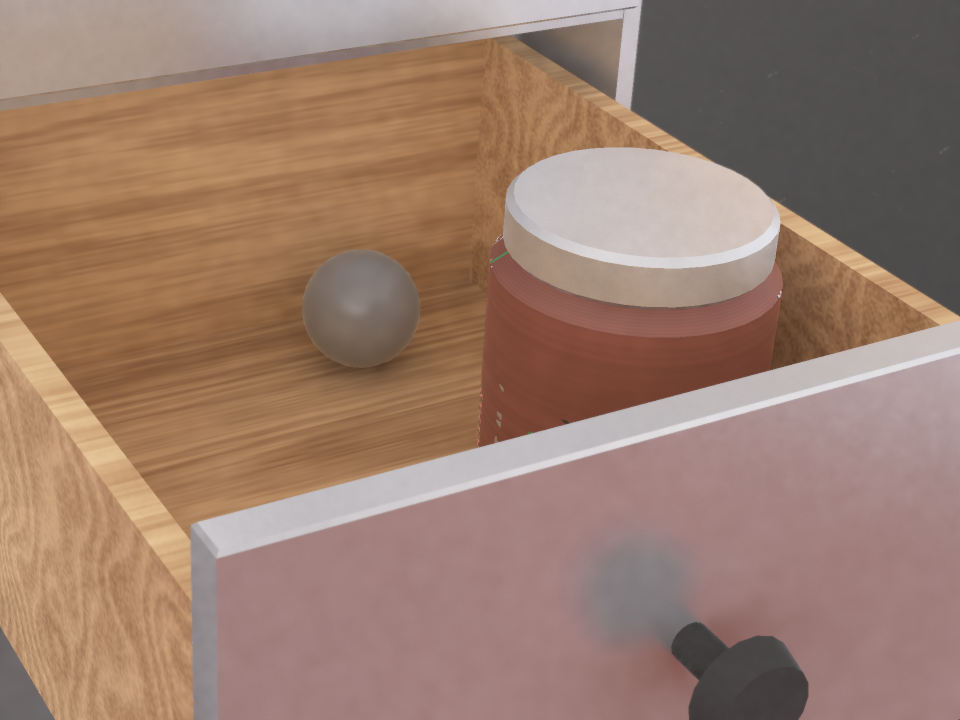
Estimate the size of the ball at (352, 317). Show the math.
True size ≈ 3.9 cm
Edge pixels: (320, 350), (402, 267)
Apparent size = √((402 − 320)² + (350 − 267)²) = 117 px
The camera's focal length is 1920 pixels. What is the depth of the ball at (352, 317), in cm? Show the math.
Distance = focal length × true size / apparent size = 1920 × 3.9 / 117 = 64.0 cm
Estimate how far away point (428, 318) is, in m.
0.687
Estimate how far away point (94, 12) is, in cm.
51.0
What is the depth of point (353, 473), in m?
0.596
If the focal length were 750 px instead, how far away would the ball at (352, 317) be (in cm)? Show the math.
Distance = focal length × true size / apparent size = 750 × 3.9 / 117 = 25.0 cm
